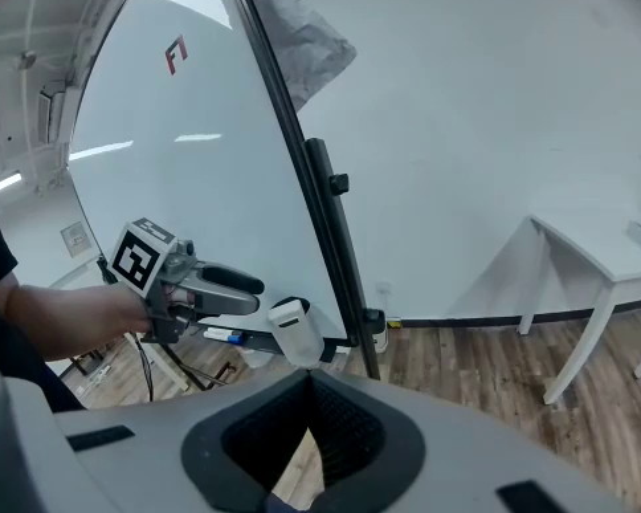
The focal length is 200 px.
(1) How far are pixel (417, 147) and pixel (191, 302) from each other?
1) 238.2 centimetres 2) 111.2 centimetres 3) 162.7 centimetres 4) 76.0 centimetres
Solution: 2
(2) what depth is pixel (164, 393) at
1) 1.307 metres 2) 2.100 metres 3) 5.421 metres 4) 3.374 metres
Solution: 1
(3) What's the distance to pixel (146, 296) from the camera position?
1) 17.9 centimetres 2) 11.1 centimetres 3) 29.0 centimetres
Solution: 1
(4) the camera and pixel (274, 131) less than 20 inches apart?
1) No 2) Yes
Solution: 2
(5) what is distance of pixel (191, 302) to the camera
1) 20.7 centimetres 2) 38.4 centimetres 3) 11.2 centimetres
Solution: 1
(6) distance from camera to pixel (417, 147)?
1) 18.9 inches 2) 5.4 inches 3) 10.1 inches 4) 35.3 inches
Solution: 4
